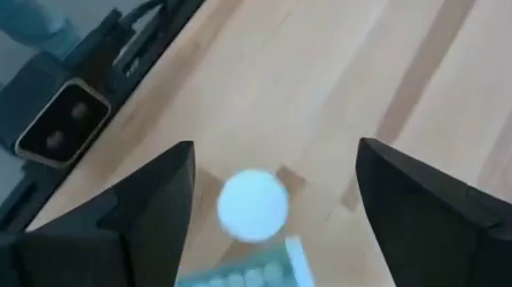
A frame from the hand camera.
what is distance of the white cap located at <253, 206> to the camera Around 5.5 in.
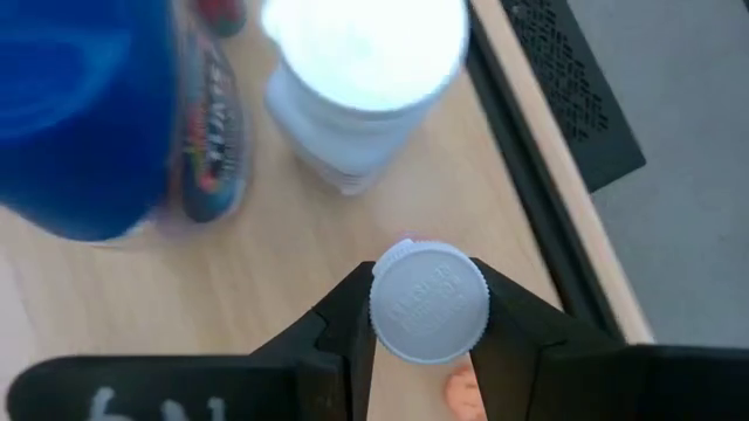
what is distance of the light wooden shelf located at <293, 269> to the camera Around 6.0 in.
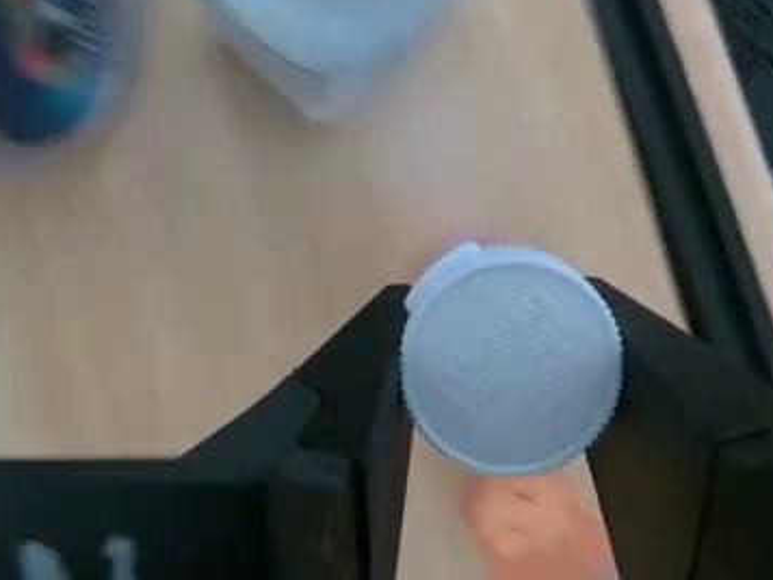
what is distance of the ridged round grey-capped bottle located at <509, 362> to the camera Around 3.3 in.
